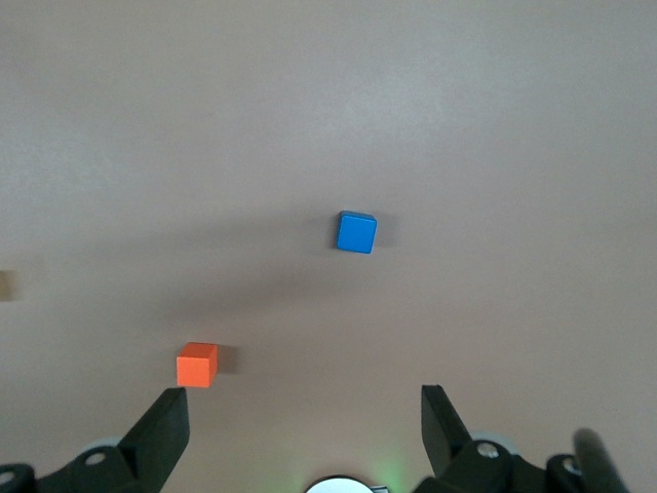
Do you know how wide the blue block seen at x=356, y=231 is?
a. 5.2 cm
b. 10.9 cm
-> a.
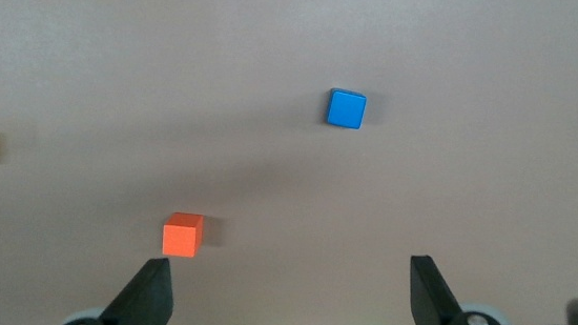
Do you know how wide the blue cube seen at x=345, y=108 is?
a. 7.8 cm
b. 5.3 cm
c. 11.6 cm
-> b.
